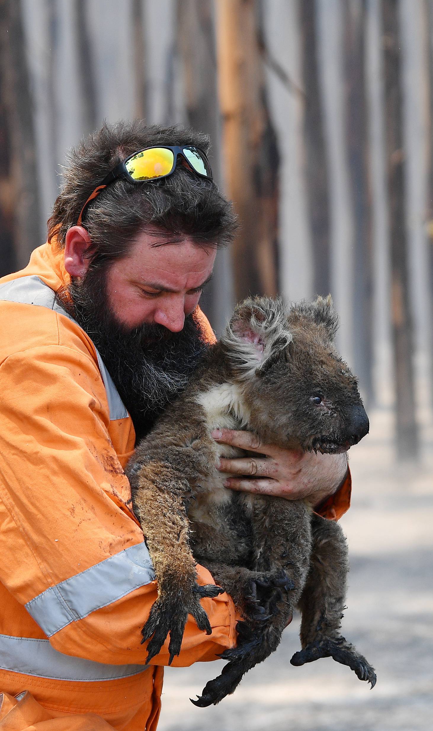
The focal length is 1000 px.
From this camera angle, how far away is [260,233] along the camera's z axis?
26.2ft

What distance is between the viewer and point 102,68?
36.3 meters

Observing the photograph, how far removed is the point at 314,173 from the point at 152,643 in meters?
20.7

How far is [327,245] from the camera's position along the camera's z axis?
22.4 meters

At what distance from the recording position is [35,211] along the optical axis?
826 centimetres

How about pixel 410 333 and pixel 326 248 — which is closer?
pixel 410 333

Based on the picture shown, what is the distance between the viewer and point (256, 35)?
323 inches

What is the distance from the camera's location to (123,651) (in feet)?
6.88

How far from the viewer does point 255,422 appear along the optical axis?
2761 mm

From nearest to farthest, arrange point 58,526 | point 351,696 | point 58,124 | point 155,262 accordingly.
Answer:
point 58,526, point 155,262, point 351,696, point 58,124

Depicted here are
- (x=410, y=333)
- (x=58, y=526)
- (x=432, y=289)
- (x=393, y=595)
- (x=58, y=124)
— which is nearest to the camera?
(x=58, y=526)

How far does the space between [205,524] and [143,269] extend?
0.71 m

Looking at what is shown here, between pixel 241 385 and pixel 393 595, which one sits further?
pixel 393 595

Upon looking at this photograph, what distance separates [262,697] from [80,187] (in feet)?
17.6

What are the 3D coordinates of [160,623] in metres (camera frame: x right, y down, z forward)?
(-0.12, 0.55, 2.10)

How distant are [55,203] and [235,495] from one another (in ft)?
3.06

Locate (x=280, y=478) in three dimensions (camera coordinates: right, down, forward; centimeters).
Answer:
(17, 30, 270)

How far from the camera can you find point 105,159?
2.59 meters

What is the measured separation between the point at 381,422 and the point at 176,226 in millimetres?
21361

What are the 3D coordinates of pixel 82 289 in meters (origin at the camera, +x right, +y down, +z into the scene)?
(-0.34, -0.19, 2.51)

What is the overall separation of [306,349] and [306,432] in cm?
25

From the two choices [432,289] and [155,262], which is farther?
[432,289]

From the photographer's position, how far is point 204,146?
2.74 meters
